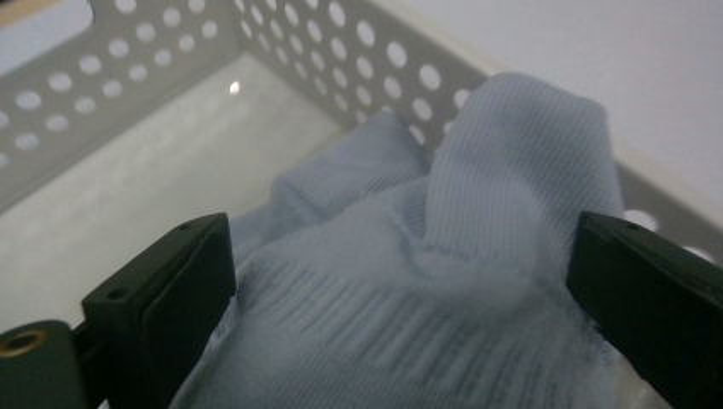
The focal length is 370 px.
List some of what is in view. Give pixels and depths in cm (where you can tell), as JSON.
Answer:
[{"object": "cloth", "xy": [444, 282]}, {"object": "basket wall", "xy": [341, 58], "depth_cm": 15.8}]

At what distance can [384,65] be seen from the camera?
0.459ft

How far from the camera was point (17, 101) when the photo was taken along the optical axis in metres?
0.16

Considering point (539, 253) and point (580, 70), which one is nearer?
point (539, 253)

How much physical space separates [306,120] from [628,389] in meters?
0.19

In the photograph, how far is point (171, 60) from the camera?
0.652ft

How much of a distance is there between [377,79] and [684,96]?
19.3 centimetres

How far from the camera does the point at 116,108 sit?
0.634ft

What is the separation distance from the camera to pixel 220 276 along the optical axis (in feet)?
0.28

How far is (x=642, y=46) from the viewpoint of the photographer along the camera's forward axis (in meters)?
0.23

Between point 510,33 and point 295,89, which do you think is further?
point 510,33

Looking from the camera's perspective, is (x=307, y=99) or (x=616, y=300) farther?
(x=307, y=99)

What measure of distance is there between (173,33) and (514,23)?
0.20 m

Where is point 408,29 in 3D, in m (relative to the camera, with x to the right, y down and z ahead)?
(0.015, -0.057, 0.120)

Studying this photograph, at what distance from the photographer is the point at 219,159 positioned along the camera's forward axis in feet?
0.64

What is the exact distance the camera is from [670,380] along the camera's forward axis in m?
0.06

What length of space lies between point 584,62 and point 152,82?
0.825 feet

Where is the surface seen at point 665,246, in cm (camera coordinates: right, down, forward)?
(5.8, 0.8, 7.0)
